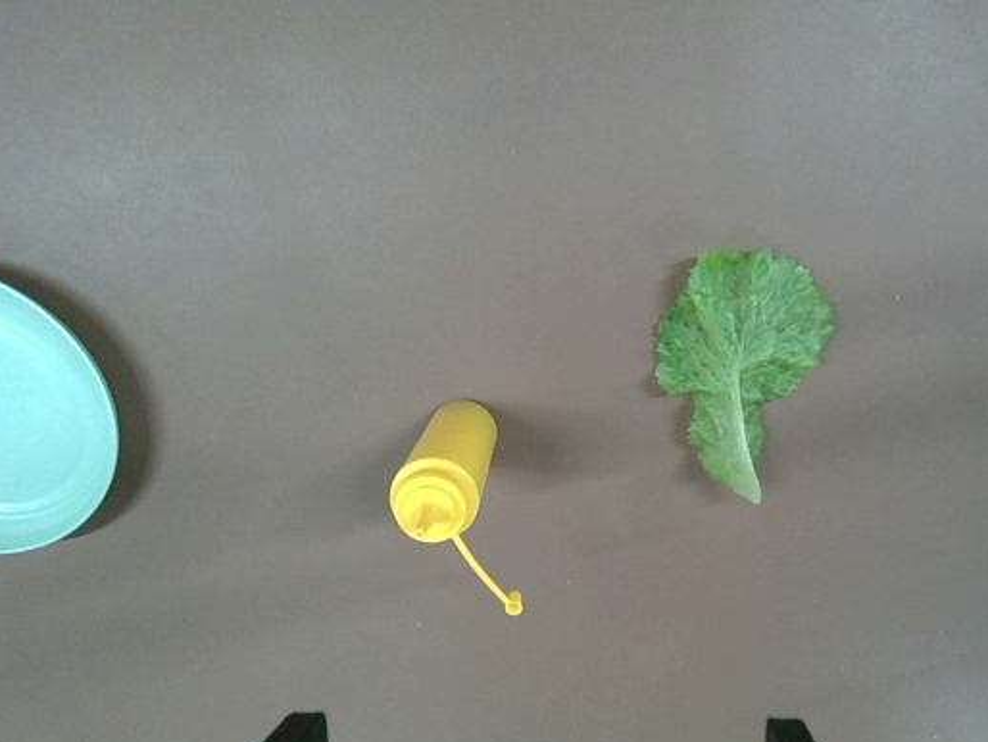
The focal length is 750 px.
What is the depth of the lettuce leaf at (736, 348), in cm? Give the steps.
Actual span ≈ 14.0 cm
Endpoints: (694, 447), (776, 256)
Span in the image = √((776 - 694)² + (447 - 256)²) = 208 px
Depth = focal length × actual span / span in the image = 750 × 14.0 / 208 = 50.5 cm
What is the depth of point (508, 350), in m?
0.512
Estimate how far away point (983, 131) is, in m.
0.482
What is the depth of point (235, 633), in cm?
57.4
